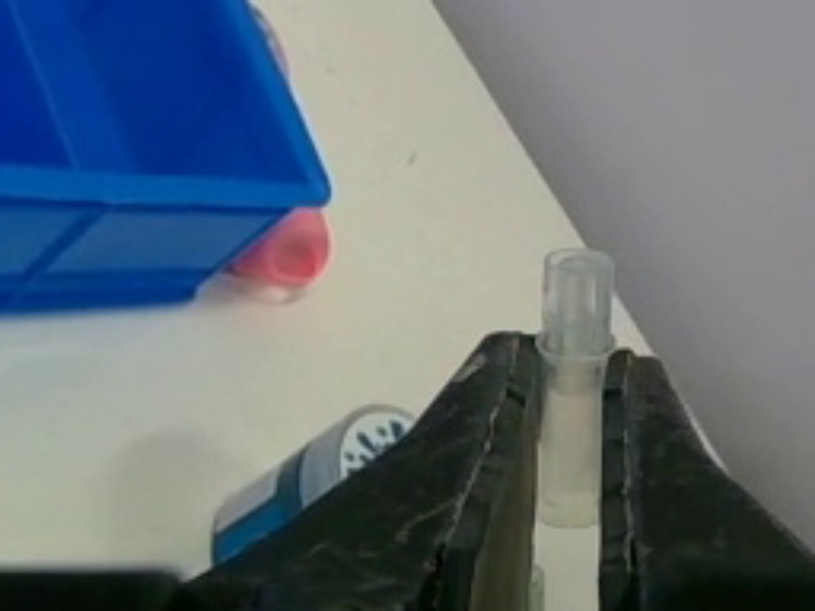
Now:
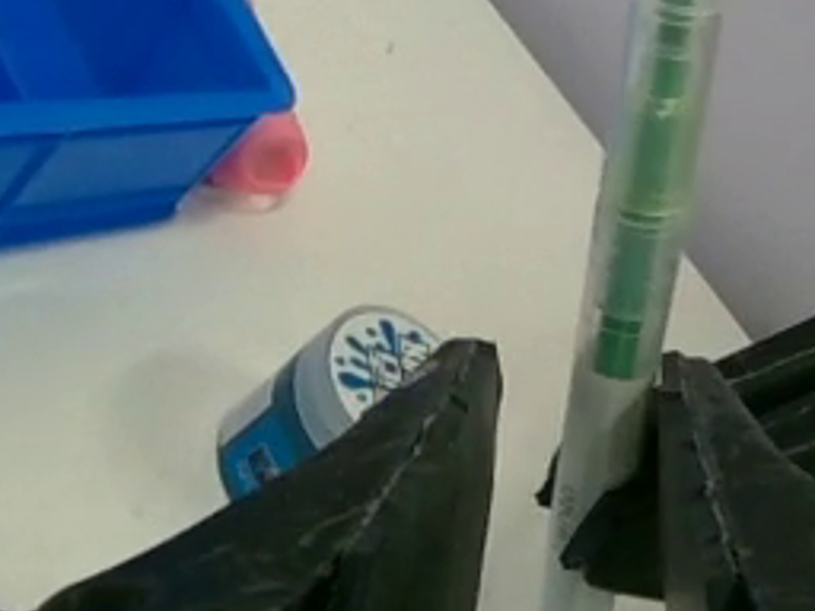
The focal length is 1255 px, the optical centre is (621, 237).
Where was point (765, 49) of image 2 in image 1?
[776, 195]
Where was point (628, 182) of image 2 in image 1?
moved
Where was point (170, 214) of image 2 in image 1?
[190, 297]
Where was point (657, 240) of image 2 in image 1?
moved
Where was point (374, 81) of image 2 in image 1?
[396, 188]
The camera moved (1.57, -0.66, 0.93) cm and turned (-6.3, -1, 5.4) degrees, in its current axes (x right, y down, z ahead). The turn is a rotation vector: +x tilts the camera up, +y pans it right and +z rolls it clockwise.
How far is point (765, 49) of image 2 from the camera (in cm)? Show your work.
Same point in image 1: (776, 195)
Lens distortion: small
Without the rotation = (776, 195) rotated by (6.3, 1, -5.4) degrees = (789, 40)
Parallax in x = 789 - 765 = 24 px
Pixels from centre = 789 - 621 = 168 px
Depth = (focal length × move right - pixels from centre × move ahead) / parallax = (1255 × 1.57 - 168 × 0.93) / 24 = (1970.35 - 156.24) / 24 = 1814.11 / 24 = 75.6 cm
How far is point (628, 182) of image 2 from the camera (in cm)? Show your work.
Same point in image 1: it moved, so can't triangulate
Depth ≈ 12.7 cm
